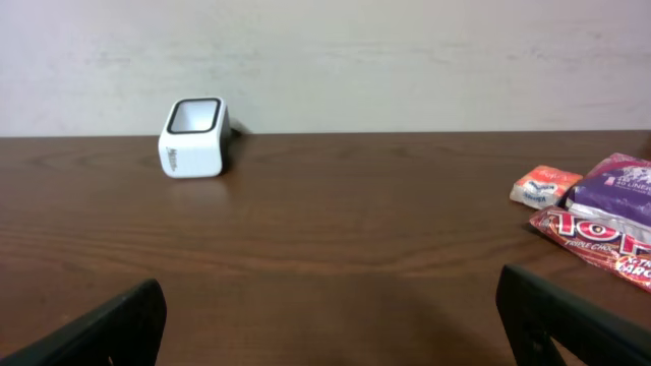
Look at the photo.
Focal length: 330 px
Query: lateral offset of the purple-pink pack at (608, 198) from the gripper fingers (cm)?
Result: 28.6 cm to the right.
Query: How far is the purple-pink pack at (608, 198) in front of your fingers, counting only the gripper's forward direction (cm)?
Result: ~22.2 cm.
